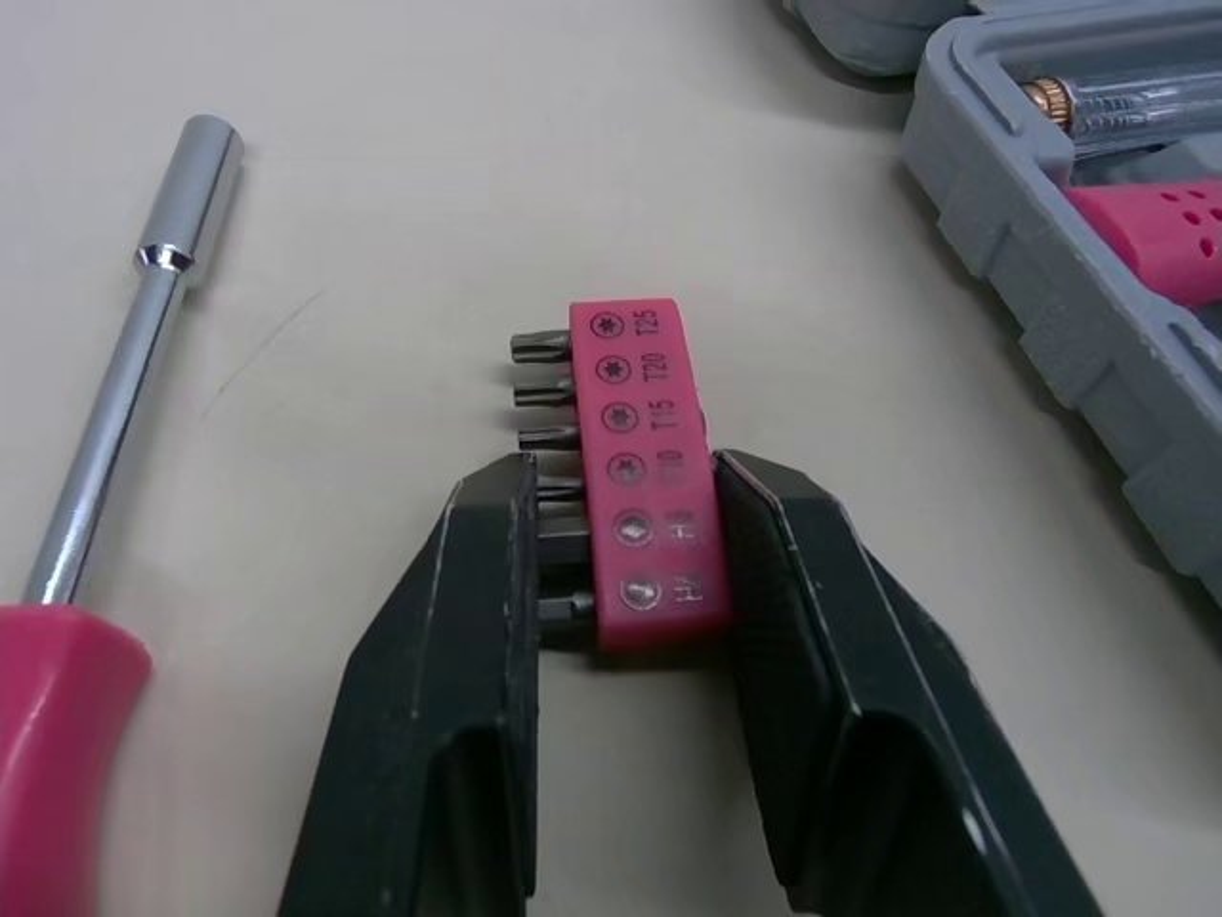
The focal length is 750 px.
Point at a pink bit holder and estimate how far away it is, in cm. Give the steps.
Position in the image: (648, 480)
Edge pixels: (583, 478), (712, 464)
Apparent span = √((712 - 583)² + (478 - 464)²) = 130 px
Physical span ≈ 1.6 cm
Depth = focal length · physical span / apparent span = 750 · 1.6 / 130 = 9.2 cm
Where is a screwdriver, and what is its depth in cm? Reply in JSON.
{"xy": [121, 373], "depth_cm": 9.6}
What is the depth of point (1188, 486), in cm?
8.9
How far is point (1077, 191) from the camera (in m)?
0.11
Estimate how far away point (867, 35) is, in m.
0.14
